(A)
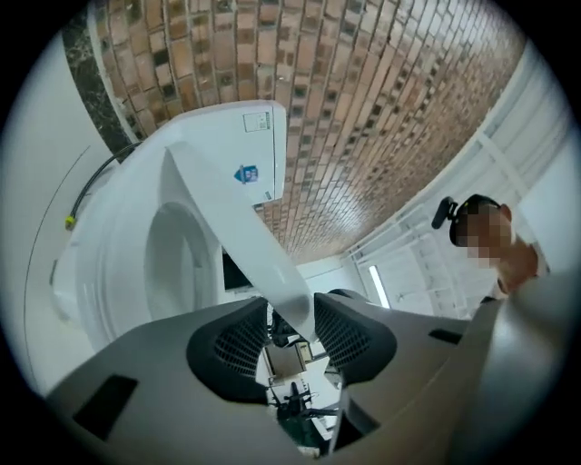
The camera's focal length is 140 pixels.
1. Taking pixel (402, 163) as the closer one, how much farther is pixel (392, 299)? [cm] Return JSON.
{"estimate_cm": 168}
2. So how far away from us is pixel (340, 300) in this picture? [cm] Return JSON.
{"estimate_cm": 8}
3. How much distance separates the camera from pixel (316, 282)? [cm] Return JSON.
{"estimate_cm": 315}
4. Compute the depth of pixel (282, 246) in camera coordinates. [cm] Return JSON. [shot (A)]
{"estimate_cm": 174}
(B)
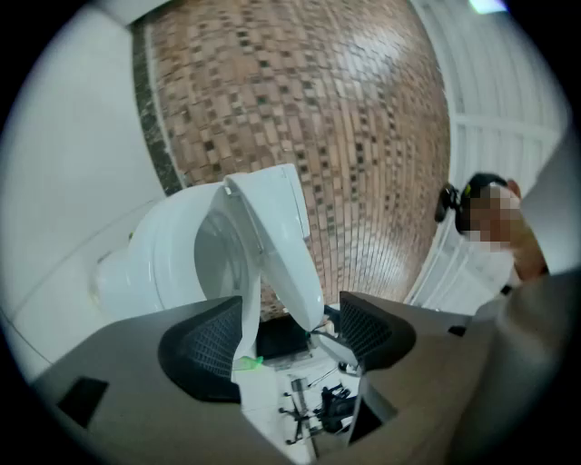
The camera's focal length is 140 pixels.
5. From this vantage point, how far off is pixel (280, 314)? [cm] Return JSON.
{"estimate_cm": 121}
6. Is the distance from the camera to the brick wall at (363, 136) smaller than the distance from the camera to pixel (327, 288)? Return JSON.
{"estimate": true}
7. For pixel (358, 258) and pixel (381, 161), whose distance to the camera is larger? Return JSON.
{"estimate": "pixel (358, 258)"}
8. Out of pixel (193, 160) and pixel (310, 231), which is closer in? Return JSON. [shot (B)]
{"estimate": "pixel (193, 160)"}
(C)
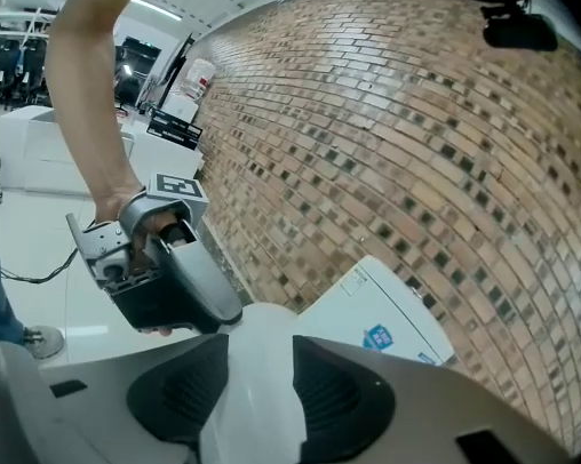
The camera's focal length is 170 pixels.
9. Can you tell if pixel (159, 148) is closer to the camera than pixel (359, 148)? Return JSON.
{"estimate": false}
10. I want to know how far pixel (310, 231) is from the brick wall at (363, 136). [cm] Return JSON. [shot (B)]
{"estimate_cm": 67}
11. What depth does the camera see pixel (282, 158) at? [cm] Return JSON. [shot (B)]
{"estimate_cm": 66}
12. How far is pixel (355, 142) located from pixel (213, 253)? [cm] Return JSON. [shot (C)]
{"estimate_cm": 99}
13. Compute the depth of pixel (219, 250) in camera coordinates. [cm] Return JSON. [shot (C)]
{"estimate_cm": 101}
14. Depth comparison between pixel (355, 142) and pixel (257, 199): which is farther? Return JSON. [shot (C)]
{"estimate": "pixel (257, 199)"}
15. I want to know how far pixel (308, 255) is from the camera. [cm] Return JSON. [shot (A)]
{"estimate_cm": 262}
